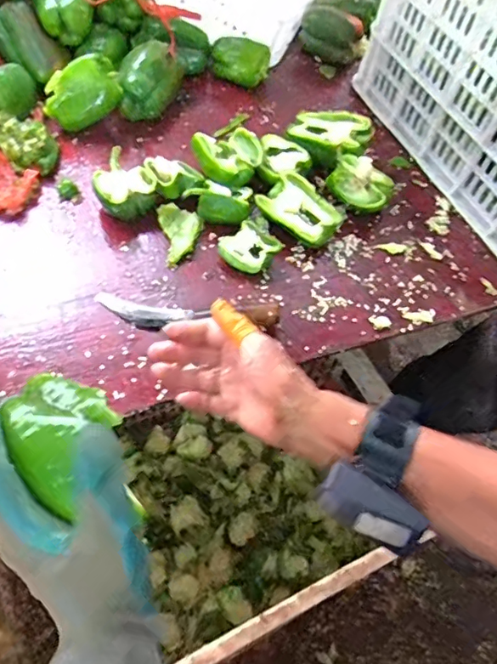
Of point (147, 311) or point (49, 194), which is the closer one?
point (147, 311)

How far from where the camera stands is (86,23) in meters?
0.710

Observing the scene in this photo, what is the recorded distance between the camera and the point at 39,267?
23.73 inches

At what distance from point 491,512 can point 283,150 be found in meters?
0.529

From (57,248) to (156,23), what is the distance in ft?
1.353

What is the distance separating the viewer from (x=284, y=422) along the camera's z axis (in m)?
0.396

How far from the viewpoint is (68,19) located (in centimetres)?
69.1

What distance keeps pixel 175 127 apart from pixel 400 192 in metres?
0.341

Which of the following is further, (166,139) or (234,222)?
(166,139)

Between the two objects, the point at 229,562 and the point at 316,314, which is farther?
the point at 229,562

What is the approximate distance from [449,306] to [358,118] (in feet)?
0.966

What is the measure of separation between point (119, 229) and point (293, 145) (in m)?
0.265

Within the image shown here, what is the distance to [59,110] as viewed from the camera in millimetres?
702

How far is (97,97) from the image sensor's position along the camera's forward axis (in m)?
0.690

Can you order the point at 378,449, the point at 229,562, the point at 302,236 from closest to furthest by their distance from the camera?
the point at 378,449
the point at 302,236
the point at 229,562

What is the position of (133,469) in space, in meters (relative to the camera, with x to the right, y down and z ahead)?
(-0.174, 0.207, 0.797)

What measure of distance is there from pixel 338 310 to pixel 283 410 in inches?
9.84

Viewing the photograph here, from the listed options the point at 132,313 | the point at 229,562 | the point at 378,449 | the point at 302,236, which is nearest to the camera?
the point at 378,449

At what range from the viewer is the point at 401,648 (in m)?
0.748

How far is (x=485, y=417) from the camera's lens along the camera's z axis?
63.8 cm

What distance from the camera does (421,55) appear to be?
72.8 centimetres

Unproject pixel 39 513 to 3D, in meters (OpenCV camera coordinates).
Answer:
(-0.118, 0.102, 0.296)

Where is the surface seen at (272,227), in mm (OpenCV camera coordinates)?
(30, -133, 663)
